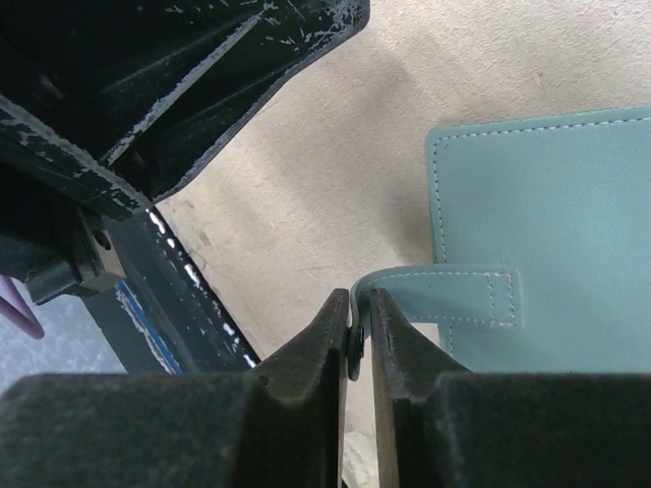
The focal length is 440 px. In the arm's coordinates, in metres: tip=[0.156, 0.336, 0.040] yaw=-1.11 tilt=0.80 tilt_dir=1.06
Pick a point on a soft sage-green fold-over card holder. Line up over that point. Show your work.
Soft sage-green fold-over card holder: at (560, 290)
Where the gripper would land: (359, 296)
Offset right in the picture ≈ 0.061 m
Offset up in the picture ≈ 0.008 m
Picture right, in the arm's axes = (cos(yaw), sin(yaw)) = (cos(-1.11), sin(-1.11)) = (0.445, -0.896)
Picture up, in the arm's axes = (-sin(yaw), cos(yaw)) = (0.896, 0.445)
Move = offset right × picture right + offset up × picture up = 0.061 × (0.445, -0.896) + 0.008 × (0.896, 0.445) = (0.034, -0.051) m
Target = tip + move = (0.156, 0.336) + (0.034, -0.051) = (0.190, 0.285) m
Length of the move = √(0.034² + (-0.051)²) = 0.061 m
Lined up before moving (within 0.02 m)? 0.061 ≥ 0.02, so no
